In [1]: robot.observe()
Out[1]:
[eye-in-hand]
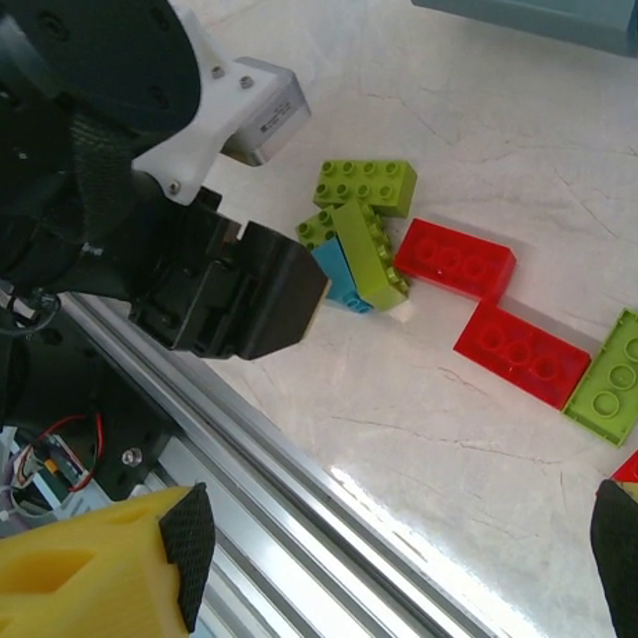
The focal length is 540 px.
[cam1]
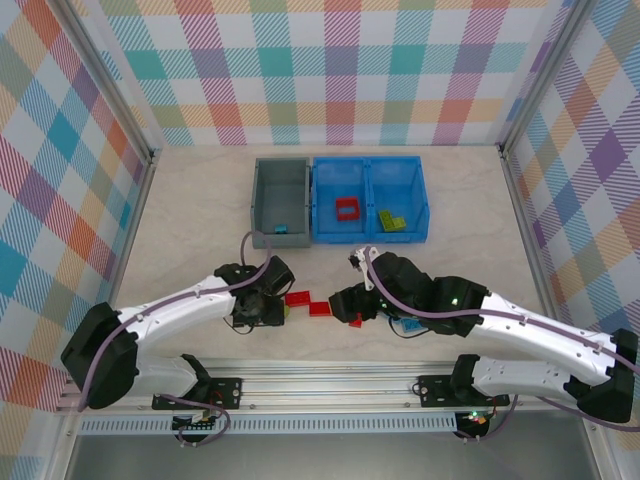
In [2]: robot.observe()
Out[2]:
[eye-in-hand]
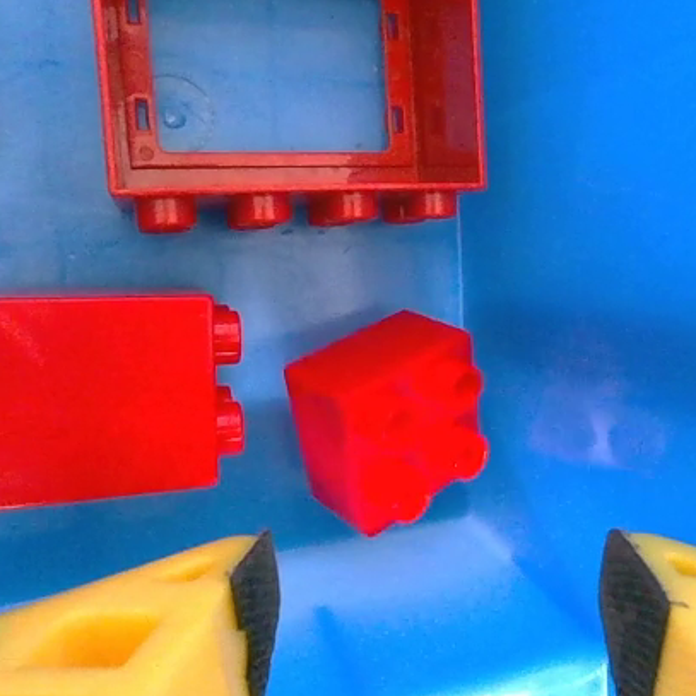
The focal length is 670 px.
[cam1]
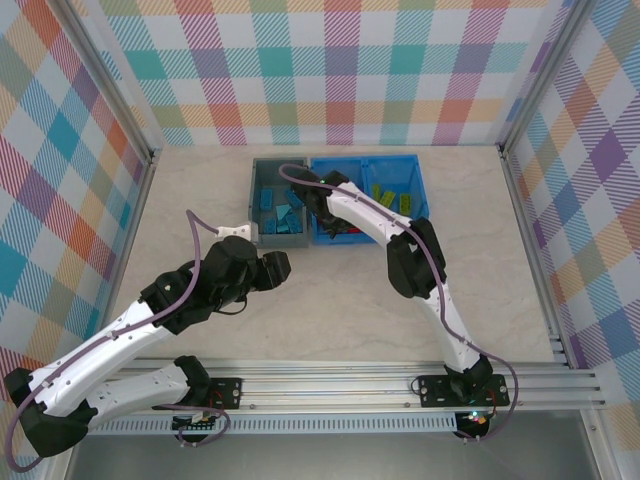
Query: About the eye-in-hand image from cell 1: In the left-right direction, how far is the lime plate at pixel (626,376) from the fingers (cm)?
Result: right by 11.4
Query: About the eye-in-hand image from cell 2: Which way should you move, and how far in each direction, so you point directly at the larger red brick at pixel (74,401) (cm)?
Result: left by 5.3; up by 1.8
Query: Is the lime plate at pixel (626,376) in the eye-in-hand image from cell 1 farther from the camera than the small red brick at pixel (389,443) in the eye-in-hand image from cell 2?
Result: Yes.
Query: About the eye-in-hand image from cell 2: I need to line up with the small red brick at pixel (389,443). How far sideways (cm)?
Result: left by 0.9
